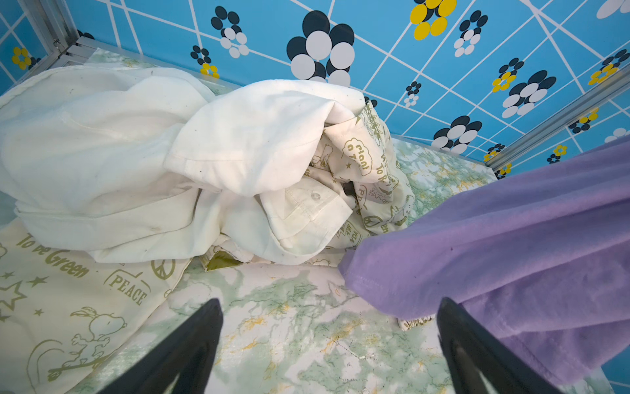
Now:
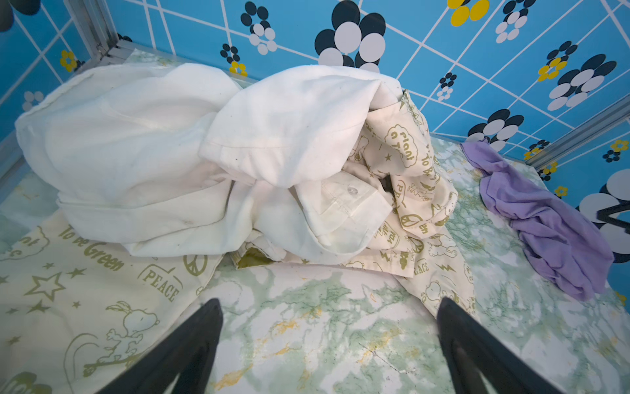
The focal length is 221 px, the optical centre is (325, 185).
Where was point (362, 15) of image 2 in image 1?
[332, 25]
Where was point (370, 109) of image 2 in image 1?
[328, 125]
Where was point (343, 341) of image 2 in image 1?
[308, 334]
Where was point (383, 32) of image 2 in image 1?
[352, 42]
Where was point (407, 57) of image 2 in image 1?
[376, 66]
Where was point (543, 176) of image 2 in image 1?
[500, 176]
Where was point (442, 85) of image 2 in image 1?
[408, 92]
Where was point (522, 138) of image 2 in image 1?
[481, 141]
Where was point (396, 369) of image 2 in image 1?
[356, 356]
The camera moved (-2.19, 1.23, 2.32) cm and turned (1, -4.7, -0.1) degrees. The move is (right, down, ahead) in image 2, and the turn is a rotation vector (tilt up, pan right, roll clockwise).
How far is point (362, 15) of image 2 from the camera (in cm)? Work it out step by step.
Same point in image 1: (332, 25)
Lens distortion: small, but non-square pixels can throw off triangulation
Depth ≈ 42.4 cm
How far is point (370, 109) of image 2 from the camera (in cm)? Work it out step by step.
Same point in image 1: (328, 125)
Lens distortion: small
Without the rotation = (328, 125) rotated by (-1, 4.7, 0.1) degrees = (346, 129)
Parallax in x = 346 - 370 = -24 px
Pixels from centre = 346 - 325 = 21 px
Depth = (focal length * move right - pixels from centre * move ahead) / parallax = (221 * (-2.19) - 21 * 2.32) / (-24) = (-483.99 - 48.72) / (-24) = -532.71 / (-24) = 22.2 cm
